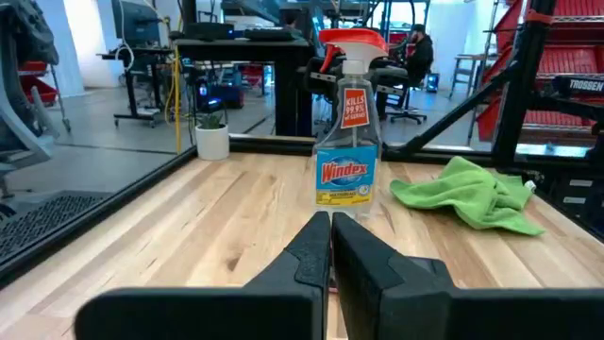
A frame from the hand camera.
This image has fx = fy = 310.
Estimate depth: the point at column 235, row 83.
517.9 centimetres.
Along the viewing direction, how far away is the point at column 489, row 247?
That's 42.1 centimetres.
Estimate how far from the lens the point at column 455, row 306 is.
Estimated at 3.6 centimetres.
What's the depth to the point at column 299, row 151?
About 77.2 centimetres from the camera.
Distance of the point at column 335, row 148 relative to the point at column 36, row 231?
My estimate is 70.1 centimetres.
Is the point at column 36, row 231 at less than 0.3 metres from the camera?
nope
